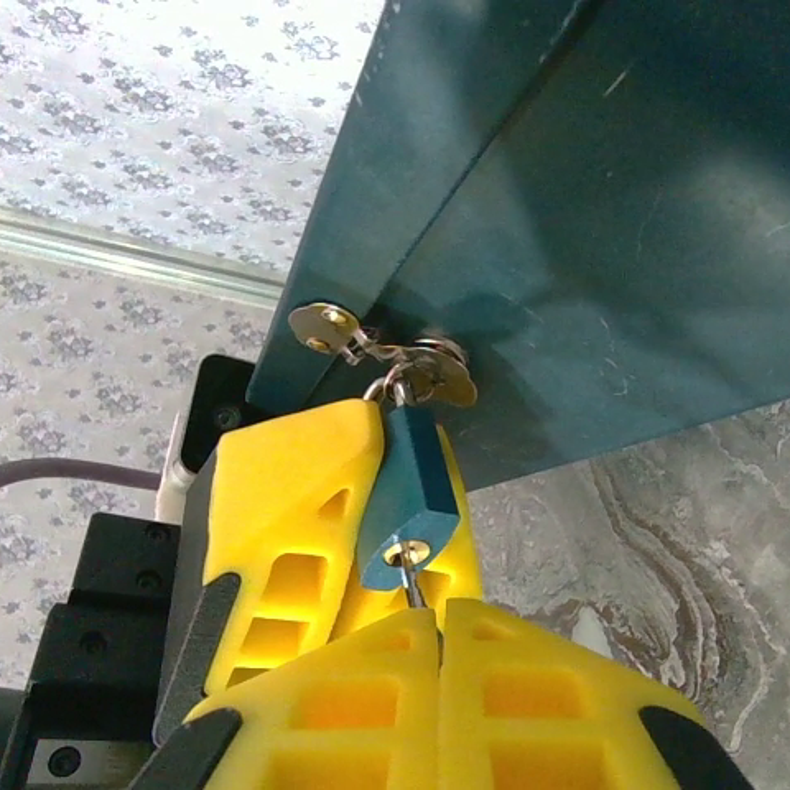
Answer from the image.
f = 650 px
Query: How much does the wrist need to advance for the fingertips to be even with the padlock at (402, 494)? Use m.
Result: 0.020
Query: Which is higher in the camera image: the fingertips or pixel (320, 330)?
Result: pixel (320, 330)
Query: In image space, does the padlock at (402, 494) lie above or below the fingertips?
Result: above
